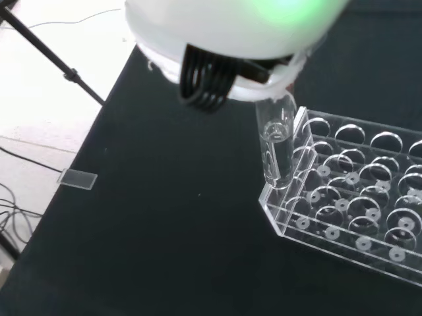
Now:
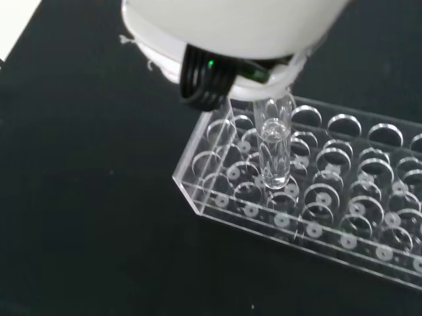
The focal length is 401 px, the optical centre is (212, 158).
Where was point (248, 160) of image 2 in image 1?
[329, 184]
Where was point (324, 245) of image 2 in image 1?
[408, 269]
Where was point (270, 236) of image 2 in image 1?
[351, 259]
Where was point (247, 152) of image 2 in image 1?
[327, 176]
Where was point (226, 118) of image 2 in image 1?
[306, 144]
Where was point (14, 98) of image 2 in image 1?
[117, 128]
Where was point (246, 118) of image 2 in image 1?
[326, 143]
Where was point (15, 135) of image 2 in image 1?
[118, 161]
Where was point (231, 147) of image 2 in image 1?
[310, 171]
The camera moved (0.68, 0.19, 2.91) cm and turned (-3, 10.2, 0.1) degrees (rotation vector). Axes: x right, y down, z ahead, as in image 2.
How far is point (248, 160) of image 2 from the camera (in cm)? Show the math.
Same point in image 1: (329, 184)
Lens distortion: small
Without the rotation = (329, 184) rotated by (3, -10.2, -0.1) degrees = (254, 162)
Parallax in x = 254 − 248 = 6 px, too small to triangulate
Estimated depth ≈ 32.0 cm
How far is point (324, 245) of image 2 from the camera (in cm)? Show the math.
Same point in image 1: (408, 269)
Lens distortion: small
Without the rotation = (408, 269) rotated by (3, -10.2, -0.1) degrees = (324, 240)
Parallax in y = 240 − 245 = -5 px, too small to triangulate
Estimated depth ≈ 28.5 cm
